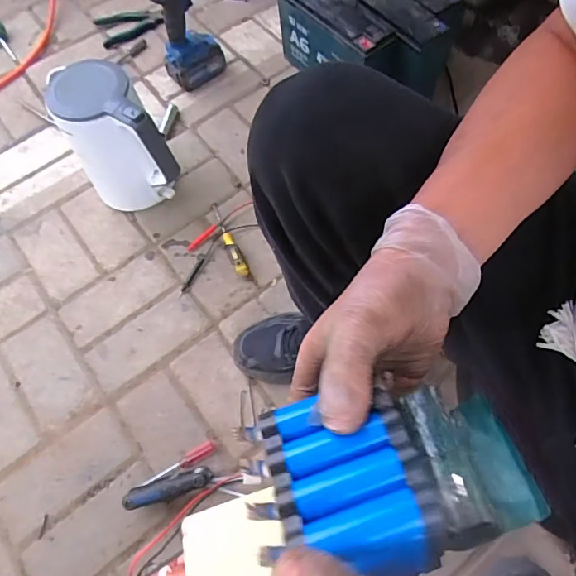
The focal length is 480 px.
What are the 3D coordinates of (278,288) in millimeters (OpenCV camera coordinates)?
(-15, 0, 799)

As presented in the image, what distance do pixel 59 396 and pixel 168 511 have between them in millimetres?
248

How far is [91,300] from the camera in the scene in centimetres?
82.6

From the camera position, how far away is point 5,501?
2.298 feet

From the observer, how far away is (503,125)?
0.308 m

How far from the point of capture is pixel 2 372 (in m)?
0.780

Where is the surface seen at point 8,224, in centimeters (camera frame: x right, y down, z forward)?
(-50.8, -11.6, 89.5)

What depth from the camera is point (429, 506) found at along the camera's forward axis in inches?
7.67

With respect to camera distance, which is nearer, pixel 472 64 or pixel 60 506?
pixel 60 506

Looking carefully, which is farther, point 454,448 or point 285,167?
point 285,167

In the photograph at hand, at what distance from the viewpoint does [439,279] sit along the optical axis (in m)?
0.278

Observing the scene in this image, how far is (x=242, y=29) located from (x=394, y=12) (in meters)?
0.366

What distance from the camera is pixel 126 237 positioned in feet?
2.857

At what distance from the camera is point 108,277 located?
2.759 ft

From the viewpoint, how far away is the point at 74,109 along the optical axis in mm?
715

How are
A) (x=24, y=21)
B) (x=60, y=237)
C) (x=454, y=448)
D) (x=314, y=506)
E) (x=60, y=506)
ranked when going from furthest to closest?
(x=24, y=21), (x=60, y=237), (x=60, y=506), (x=454, y=448), (x=314, y=506)

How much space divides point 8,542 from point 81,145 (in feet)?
1.893

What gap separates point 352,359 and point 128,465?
0.592 meters

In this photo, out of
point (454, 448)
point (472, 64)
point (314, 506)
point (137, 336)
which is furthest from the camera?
point (472, 64)

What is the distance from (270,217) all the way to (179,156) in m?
0.568

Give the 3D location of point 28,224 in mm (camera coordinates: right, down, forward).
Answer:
(-469, -115, 889)

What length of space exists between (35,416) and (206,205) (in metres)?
0.438

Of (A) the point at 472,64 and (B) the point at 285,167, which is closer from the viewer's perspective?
(B) the point at 285,167
